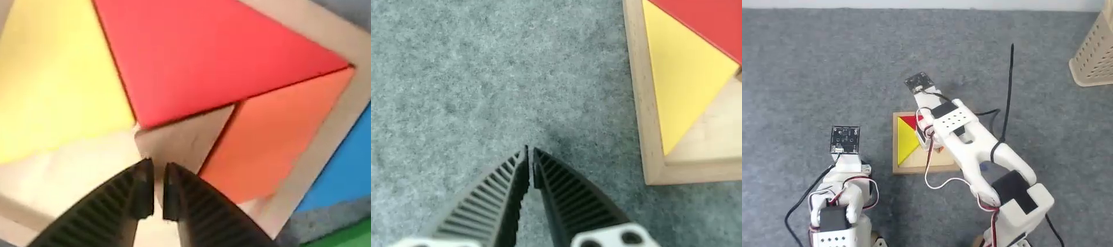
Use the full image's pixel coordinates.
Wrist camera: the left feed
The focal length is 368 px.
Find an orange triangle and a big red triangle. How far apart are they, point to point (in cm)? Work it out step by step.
Orange triangle: pixel (275, 137), depth ≈ 12.1 cm
Big red triangle: pixel (186, 39), depth ≈ 11.2 cm
Difference across the image ≈ 4.2 cm
Depth difference = 12.1 - 11.2 = 0.9 cm
Distance = sqrt(difference across the image^2 + depth difference^2) = sqrt(4.2^2 + 0.9^2) = 4.3 cm
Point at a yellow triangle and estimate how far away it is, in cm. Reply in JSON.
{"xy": [46, 87], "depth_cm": 11.8}
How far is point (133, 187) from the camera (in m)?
0.108
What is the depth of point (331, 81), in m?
0.116
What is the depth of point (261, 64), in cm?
11.4
